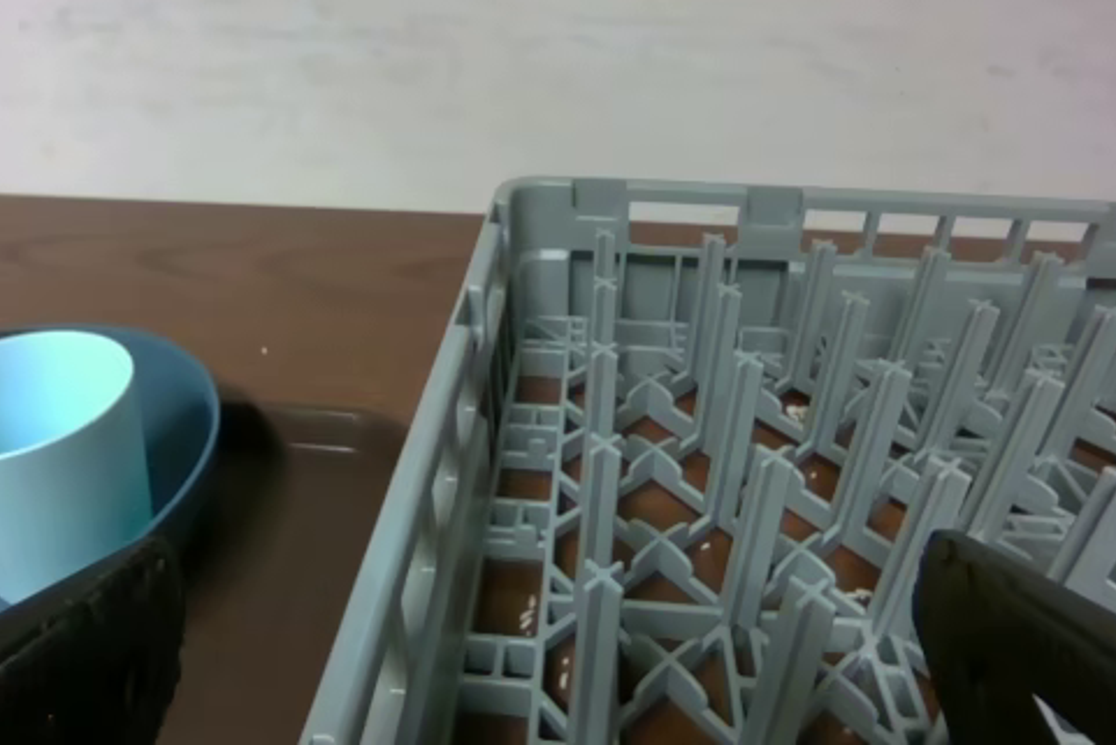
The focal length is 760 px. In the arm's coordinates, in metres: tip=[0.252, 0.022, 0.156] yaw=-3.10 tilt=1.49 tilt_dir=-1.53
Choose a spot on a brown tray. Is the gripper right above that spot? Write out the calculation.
Brown tray: at (272, 558)
Spot straight below the gripper: below the picture
Gap right in the picture ~ -0.109 m
Gap up in the picture ~ 0.156 m
Picture right, in the arm's axes = (cos(yaw), sin(yaw)) = (cos(-3.10), sin(-3.10)) = (-0.999, -0.042)
Picture up, in the arm's axes = (-sin(yaw), cos(yaw)) = (0.042, -0.999)
Move = gap right * picture right + gap up * picture up = -0.109 * (-0.999, -0.042) + 0.156 * (0.042, -0.999) = (0.115, -0.151) m
Target = tip + move = (0.252, 0.022) + (0.115, -0.151) = (0.367, -0.129) m
Distance to move = sqrt(0.115**2 + (-0.151)**2) = 0.190 m
Lined up (within 0.02 m)? 0.190 >= 0.02, so no
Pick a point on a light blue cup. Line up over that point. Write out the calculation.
Light blue cup: at (10, 430)
Spot straight below the gripper: below the picture
Gap right in the picture ~ -0.198 m
Gap up in the picture ~ 0.159 m
Picture right, in the arm's axes = (cos(yaw), sin(yaw)) = (cos(-3.10), sin(-3.10)) = (-0.999, -0.042)
Picture up, in the arm's axes = (-sin(yaw), cos(yaw)) = (0.042, -0.999)
Move = gap right * picture right + gap up * picture up = -0.198 * (-0.999, -0.042) + 0.159 * (0.042, -0.999) = (0.204, -0.151) m
Target = tip + move = (0.252, 0.022) + (0.204, -0.151) = (0.456, -0.129) m
Distance to move = sqrt(0.204**2 + (-0.151)**2) = 0.254 m
Lined up before the move (within 0.02 m)? 0.254 >= 0.02, so no
